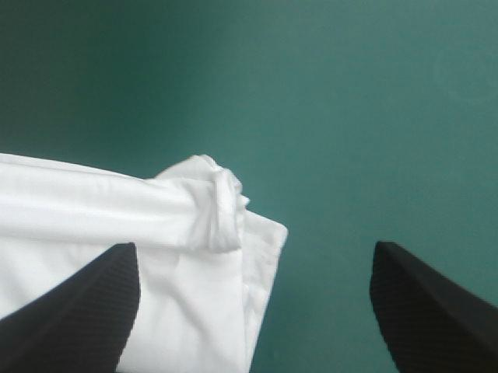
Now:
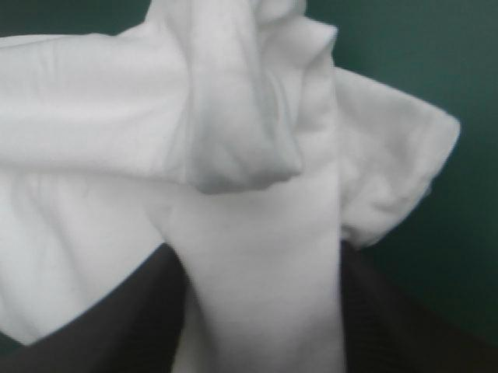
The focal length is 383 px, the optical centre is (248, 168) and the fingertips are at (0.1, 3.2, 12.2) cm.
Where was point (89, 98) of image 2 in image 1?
[132, 210]
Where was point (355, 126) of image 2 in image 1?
[250, 232]
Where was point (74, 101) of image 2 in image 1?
[123, 210]
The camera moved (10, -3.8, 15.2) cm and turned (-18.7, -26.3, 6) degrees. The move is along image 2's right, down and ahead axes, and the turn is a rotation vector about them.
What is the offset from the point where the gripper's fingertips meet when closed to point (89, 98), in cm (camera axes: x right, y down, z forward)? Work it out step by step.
Match in image 1: (132, 210)
Lens distortion: small
Without the rotation = (132, 210) rotated by (18.7, 26.3, -6) degrees = (311, 85)
Parallax in x = 311 - 89 = 222 px
Pixels from centre = 311 - 248 = 63 px
Depth = (focal length × move right - pixels from centre × move ahead) / parallax = (383 × 10 - 63 × 15.2) / 222 = (3830 - 957.6) / 222 = 2872.4 / 222 = 12.9 cm
Right of the camera = (x - centre x) × depth / focal length = (89 - 248) × 12.9 / 383 = -5.4 cm
Down from the camera = (y - centre y) × depth / focal length = (98 - 168) × 12.9 / 383 = -2.4 cm
From the fingertips = (right, down, depth) - fingertips = (-5.4, -2.4, 12.9) - (0.1, 3.2, 12.2) = (-5.5, -5.6, 0.7) cm
Is that point where the fingertips would close? no
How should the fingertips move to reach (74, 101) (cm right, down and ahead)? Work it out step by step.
Match in image 1: (123, 210)
Lens distortion: small
Without the rotation = (123, 210) rotated by (18.7, 26.3, -6) degrees = (302, 86)
Parallax in x = 302 - 74 = 228 px
Pixels from centre = 302 - 248 = 54 px
Depth = (focal length × move right - pixels from centre × move ahead) / parallax = (383 × 10 - 54 × 15.2) / 228 = (3830 - 820.8) / 228 = 3009.2 / 228 = 13.2 cm
Right of the camera = (x - centre x) × depth / focal length = (74 - 248) × 13.2 / 383 = -6.0 cm
Down from the camera = (y - centre y) × depth / focal length = (101 - 168) × 13.2 / 383 = -2.3 cm
From the fingertips = (right, down, depth) - fingertips = (-6.0, -2.3, 13.2) - (0.1, 3.2, 12.2) = (-6.1, -5.5, 1.0) cm
Is that point where the fingertips would close? no
